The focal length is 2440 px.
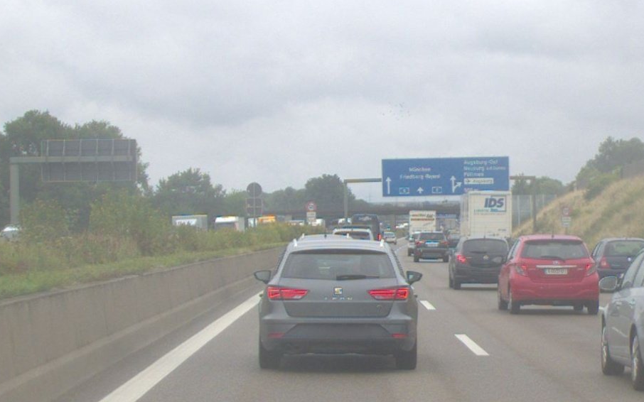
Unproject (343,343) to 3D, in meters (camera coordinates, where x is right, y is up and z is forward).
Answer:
(0.21, -1.42, 24.34)

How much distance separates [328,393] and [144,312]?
23.7ft

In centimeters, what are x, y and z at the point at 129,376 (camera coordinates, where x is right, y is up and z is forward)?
(-195, -177, 2461)

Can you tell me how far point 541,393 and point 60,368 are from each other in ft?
15.5

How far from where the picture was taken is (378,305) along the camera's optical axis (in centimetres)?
2451

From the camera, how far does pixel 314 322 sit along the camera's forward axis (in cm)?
2462

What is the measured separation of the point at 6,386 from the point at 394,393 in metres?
5.71

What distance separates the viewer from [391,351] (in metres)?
24.6

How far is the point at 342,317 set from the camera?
24.5 meters

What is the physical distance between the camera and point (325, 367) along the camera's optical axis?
26.4 meters

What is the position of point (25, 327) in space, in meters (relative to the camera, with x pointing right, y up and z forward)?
(-2.35, -1.00, 19.32)

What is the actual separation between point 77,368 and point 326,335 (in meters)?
3.33

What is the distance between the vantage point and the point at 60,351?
835 inches

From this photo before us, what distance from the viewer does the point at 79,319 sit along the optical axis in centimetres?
2313

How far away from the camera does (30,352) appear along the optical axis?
64.1 ft

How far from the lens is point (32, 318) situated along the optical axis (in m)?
20.0
